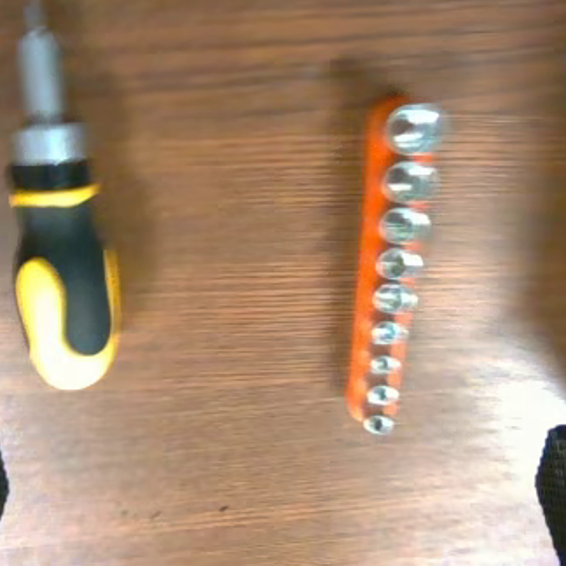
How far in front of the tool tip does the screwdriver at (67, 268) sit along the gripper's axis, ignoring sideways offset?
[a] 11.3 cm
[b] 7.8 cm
b
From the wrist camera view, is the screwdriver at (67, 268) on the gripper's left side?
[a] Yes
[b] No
a
